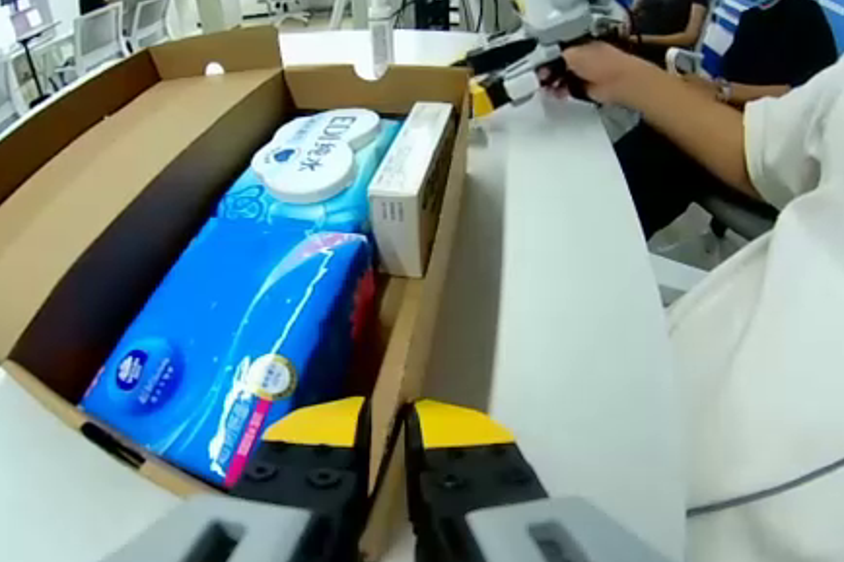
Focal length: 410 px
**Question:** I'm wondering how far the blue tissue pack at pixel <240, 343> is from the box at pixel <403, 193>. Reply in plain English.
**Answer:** As the crow flies, the box at pixel <403, 193> to the blue tissue pack at pixel <240, 343> is 4.4 inches.

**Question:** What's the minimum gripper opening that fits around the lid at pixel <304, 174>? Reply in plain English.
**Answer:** Measured across, the lid at pixel <304, 174> comes to 2.3 inches.

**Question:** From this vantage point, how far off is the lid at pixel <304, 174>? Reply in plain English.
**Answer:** The camera sees the lid at pixel <304, 174> at a depth of 9.6 inches.

